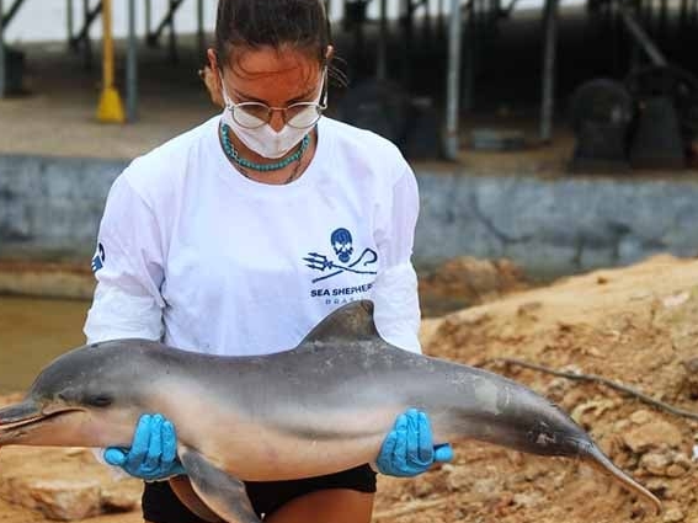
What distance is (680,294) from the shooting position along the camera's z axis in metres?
6.36

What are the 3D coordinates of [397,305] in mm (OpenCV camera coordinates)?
(124, 114, 3434)

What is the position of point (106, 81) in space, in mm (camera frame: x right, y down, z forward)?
(-3029, -2245, 16544)

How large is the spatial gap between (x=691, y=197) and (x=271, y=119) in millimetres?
10062

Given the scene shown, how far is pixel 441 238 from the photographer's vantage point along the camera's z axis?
516 inches

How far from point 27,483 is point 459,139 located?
10556 millimetres

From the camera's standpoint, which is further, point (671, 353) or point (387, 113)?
point (387, 113)

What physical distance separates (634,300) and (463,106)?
12.3 metres

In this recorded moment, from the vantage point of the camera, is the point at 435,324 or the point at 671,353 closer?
the point at 671,353

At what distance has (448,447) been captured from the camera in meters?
3.32

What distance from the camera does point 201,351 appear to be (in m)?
3.29

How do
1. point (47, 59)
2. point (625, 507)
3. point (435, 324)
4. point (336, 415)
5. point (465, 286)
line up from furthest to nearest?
point (47, 59) > point (465, 286) > point (435, 324) > point (625, 507) > point (336, 415)

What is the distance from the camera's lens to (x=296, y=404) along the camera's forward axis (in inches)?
126

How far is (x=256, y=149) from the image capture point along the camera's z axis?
3162 mm

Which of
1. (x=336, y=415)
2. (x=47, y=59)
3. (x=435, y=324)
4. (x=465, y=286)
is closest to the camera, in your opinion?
(x=336, y=415)

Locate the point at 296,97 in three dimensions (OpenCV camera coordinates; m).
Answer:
(-0.12, -0.39, 3.13)

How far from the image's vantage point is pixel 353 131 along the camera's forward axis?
3362 mm

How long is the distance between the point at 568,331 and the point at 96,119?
11221 mm

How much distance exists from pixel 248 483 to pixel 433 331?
4082mm

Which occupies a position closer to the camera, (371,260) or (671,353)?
(371,260)

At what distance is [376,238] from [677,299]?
3334 mm

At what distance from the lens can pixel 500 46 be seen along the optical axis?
2512 centimetres

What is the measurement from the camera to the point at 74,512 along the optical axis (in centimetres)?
551
